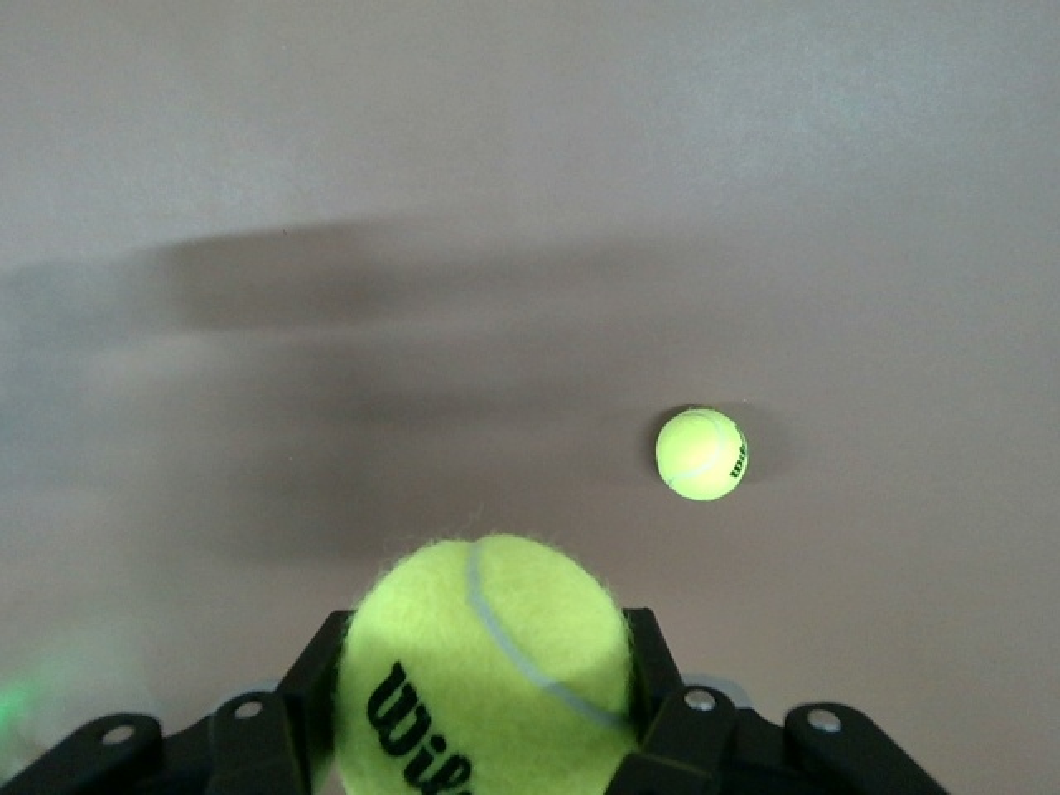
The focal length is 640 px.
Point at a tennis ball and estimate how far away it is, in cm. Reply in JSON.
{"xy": [487, 669], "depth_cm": 11.1}
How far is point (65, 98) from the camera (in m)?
0.535
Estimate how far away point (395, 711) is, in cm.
11.1
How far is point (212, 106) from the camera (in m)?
0.510
